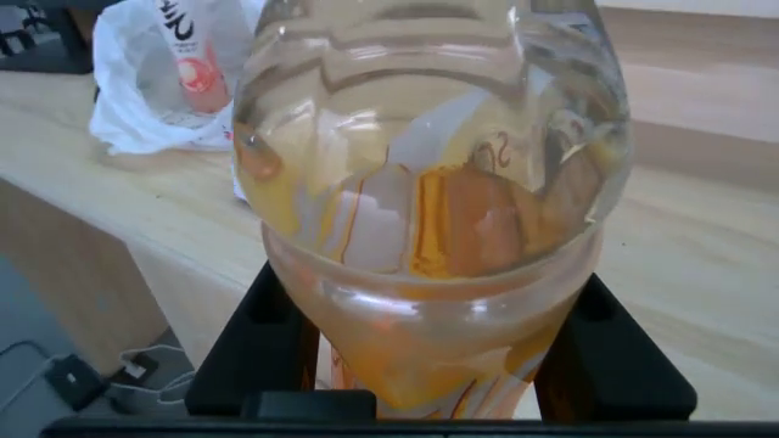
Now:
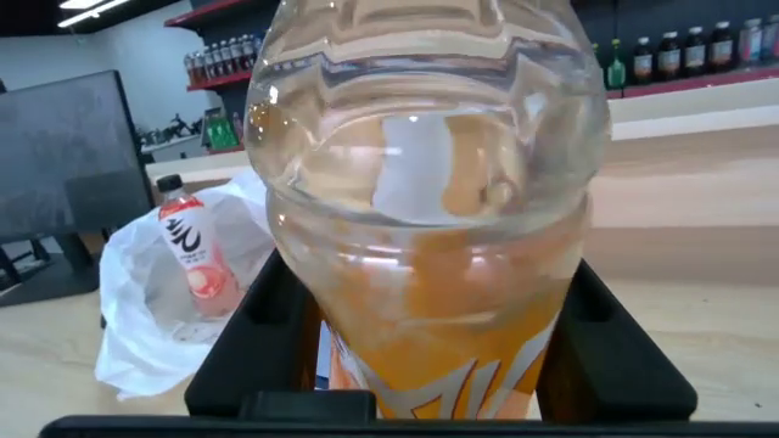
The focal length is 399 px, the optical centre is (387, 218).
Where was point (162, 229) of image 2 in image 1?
[156, 13]
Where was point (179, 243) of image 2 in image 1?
[172, 29]
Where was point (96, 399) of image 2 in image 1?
[90, 152]
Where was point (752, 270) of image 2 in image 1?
[675, 161]
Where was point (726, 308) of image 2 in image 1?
[635, 182]
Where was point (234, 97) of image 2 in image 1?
out of view
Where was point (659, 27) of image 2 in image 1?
out of view
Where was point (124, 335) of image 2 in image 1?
[116, 101]
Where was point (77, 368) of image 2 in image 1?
[74, 129]
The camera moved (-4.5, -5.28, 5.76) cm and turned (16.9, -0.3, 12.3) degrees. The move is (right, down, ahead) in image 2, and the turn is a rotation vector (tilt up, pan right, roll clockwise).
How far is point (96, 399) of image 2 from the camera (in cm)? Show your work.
Same point in image 1: (90, 152)
Lens distortion: small
With the camera's turn undone = (90, 152) rotated by (-16.9, 0.3, -12.3) degrees = (93, 336)
Disparity in y = 336 - 399 = -63 px
Pixels from centre = 336 - 218 = 118 px
Depth = (focal length * move down - pixels from centre * move ahead) / disparity = (399 * (-5.28) - 118 * 5.76) / (-63) = (-2106.72 - 679.68) / (-63) = -2786.4 / (-63) = 44.2 cm
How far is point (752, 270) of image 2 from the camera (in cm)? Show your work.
Same point in image 1: (675, 161)
Lens distortion: small
With the camera's turn undone = (675, 161) rotated by (-16.9, 0.3, -12.3) degrees = (666, 219)
Disparity in x = 666 - 752 = -86 px
Pixels from centre = 666 - 387 = 279 px
Depth = (focal length * move right - pixels from centre * move ahead) / disparity = (399 * (-4.5) - 279 * 5.76) / (-86) = (-1795.5 - 1607.04) / (-86) = -3402.54 / (-86) = 39.6 cm
